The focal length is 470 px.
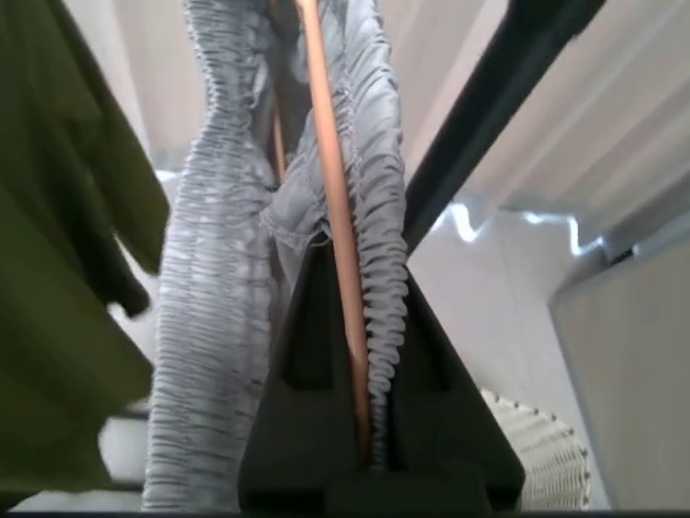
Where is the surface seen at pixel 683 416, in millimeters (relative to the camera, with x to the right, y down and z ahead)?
(733, 342, 1052)

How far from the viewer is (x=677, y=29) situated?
95.4 cm

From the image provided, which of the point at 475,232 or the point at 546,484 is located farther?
the point at 475,232

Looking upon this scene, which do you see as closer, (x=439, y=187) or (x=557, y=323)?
(x=439, y=187)

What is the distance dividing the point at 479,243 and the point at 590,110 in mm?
493

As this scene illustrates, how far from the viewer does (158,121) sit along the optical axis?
1.14 meters

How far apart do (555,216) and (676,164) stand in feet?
1.16

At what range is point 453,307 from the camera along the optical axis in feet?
4.50

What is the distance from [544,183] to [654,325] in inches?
19.66

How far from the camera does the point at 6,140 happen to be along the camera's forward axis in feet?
0.88

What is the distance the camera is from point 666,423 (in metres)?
1.08

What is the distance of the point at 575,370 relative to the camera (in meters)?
1.33

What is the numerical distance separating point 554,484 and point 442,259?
752 millimetres

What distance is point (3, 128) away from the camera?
26.4cm

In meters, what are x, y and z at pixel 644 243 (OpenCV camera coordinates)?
(0.790, -0.040, 1.278)

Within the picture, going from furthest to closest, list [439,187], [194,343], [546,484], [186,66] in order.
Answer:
[186,66], [546,484], [439,187], [194,343]

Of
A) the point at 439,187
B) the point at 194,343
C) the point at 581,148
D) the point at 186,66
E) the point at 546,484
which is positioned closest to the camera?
the point at 194,343

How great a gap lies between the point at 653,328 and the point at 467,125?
47.76 inches

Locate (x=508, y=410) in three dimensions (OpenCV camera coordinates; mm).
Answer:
(259, 242, 759)

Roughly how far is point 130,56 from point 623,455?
146.6 cm

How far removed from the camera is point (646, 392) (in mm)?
1137

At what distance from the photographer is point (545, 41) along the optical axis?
12.9 centimetres
